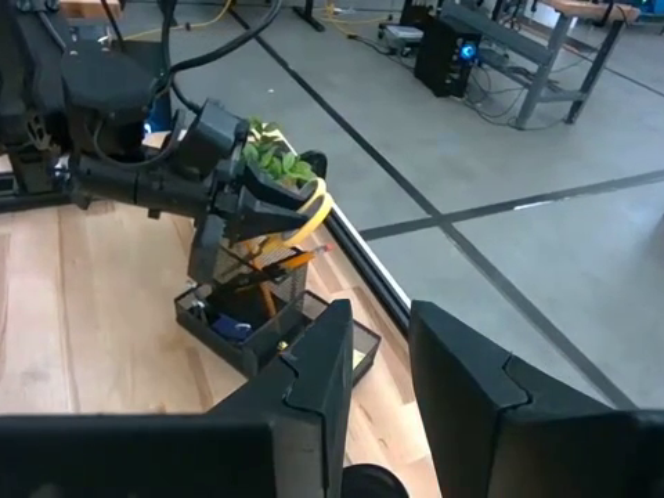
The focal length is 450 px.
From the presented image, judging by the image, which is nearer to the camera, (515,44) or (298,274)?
(298,274)

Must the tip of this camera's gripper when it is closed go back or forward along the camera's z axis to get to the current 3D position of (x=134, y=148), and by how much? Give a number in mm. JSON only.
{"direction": "forward", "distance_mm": 280}

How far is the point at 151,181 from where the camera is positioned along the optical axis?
0.382 metres

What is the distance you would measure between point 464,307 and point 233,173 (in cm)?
150.5

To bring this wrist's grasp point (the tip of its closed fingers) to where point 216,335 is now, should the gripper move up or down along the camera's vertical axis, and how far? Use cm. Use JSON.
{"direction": "down", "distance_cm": 7.3}

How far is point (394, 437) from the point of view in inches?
17.62

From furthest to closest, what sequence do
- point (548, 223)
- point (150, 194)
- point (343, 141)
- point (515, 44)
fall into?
point (515, 44) > point (343, 141) > point (548, 223) > point (150, 194)

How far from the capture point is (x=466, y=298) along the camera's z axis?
1.796 metres

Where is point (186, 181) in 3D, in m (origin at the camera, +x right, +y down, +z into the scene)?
(-0.124, -0.057, 0.388)

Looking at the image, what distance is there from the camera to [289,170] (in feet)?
1.950

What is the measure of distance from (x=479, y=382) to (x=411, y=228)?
6.817 feet

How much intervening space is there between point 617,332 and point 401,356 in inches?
63.66

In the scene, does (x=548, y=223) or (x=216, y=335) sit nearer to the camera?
(x=216, y=335)

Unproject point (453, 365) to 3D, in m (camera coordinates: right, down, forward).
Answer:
(0.021, 0.020, 0.077)

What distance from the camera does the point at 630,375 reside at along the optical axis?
157.2cm

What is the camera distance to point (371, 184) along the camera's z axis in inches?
92.94

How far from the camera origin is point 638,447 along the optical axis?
0.038 m

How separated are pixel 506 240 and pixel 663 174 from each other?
1.579 meters

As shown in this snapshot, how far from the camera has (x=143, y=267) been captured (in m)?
0.575

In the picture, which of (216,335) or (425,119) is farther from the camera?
(425,119)

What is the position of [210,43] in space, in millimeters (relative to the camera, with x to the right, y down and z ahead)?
(-980, -1671, 3670)

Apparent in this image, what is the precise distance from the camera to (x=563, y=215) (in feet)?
7.678

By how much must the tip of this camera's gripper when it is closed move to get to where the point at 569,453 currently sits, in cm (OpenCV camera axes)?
(1.1, 0.4, -6.2)

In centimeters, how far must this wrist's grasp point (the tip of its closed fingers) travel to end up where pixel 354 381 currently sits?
39.4

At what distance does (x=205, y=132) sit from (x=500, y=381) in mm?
342

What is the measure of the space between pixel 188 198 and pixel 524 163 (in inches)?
107.73

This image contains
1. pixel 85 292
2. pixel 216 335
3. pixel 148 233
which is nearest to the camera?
pixel 216 335
